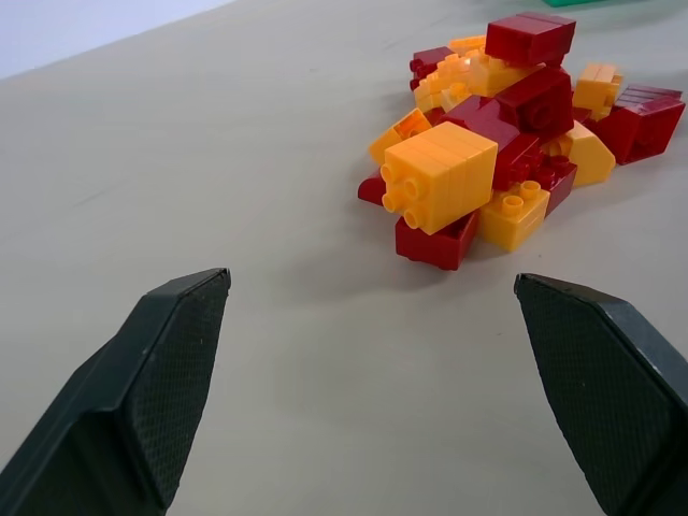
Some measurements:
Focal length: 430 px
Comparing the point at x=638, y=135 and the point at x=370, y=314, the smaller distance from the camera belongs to the point at x=370, y=314.
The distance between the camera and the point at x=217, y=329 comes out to 9 cm.
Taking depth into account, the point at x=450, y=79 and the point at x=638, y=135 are 10 cm apart.
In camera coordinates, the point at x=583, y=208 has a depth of 21 cm.
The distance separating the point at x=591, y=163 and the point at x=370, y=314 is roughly 13 cm.
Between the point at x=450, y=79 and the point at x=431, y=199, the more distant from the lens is the point at x=450, y=79.
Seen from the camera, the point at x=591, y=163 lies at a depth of 21 cm.
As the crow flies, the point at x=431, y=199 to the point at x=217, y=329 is 9 cm.
